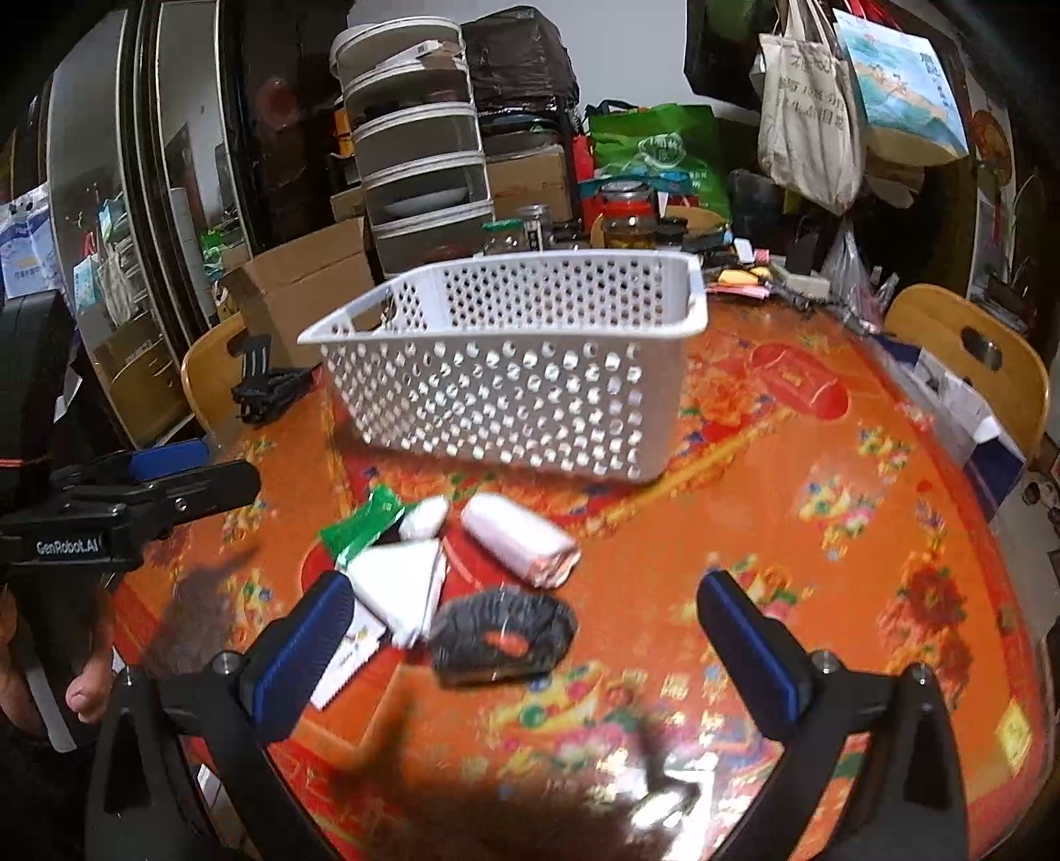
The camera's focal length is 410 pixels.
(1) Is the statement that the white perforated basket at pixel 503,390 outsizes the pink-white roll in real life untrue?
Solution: no
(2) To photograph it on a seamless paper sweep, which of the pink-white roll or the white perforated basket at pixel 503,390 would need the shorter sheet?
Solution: the pink-white roll
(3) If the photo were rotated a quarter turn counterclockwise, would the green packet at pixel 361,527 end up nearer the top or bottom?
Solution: bottom
